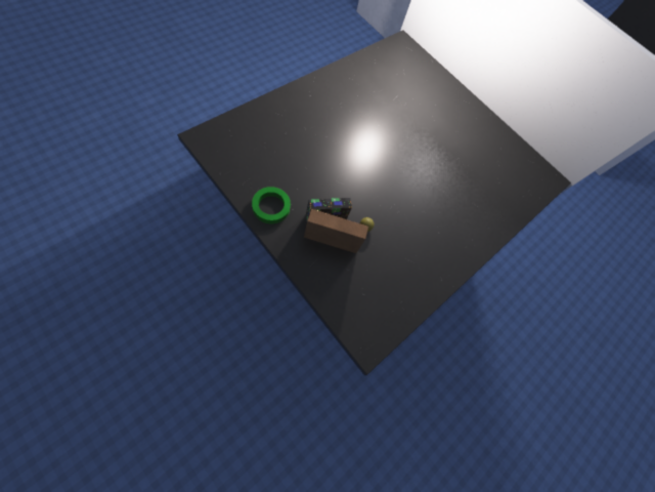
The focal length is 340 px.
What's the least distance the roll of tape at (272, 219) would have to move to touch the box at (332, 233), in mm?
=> 67
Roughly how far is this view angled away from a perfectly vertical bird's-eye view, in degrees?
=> 24
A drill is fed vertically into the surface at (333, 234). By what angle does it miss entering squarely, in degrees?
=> 89
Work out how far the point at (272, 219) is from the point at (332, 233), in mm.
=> 181
